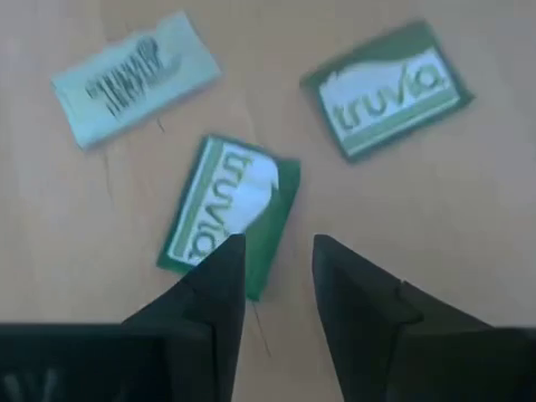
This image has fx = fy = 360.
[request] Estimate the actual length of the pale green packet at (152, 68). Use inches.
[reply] My estimate is 2.4 in.
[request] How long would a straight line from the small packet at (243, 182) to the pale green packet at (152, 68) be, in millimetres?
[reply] I'd say 60 mm.
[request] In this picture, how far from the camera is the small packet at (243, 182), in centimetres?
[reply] I'd estimate 13.3 cm.
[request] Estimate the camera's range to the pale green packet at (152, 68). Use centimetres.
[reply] It's 14.5 cm away.
